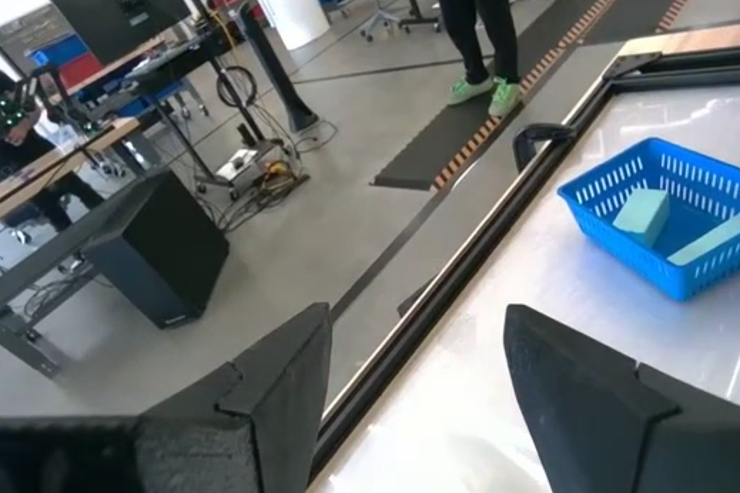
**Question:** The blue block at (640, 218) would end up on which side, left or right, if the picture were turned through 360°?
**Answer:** Right

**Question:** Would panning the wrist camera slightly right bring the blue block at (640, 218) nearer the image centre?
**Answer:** Yes

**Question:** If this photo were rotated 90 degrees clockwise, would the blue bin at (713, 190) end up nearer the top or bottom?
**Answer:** Bottom

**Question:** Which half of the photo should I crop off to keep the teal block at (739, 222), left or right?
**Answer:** Left

